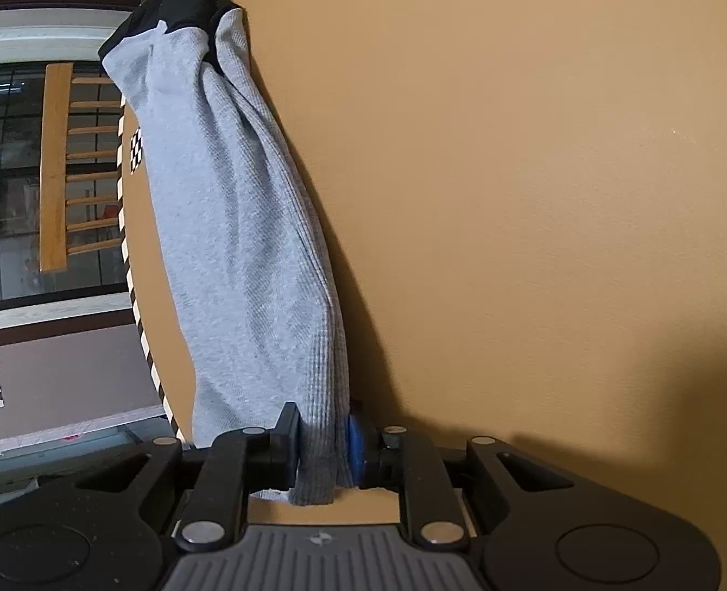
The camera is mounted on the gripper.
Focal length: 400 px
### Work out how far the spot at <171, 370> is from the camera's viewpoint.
Close to 36.1 cm.

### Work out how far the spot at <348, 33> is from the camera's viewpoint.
Close to 17.0 cm.

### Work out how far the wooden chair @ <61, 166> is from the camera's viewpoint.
Close to 64.7 cm.

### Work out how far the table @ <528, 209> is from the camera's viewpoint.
Close to 12.8 cm.

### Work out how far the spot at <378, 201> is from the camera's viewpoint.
Close to 17.4 cm.

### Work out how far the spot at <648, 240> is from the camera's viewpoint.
Close to 10.0 cm.

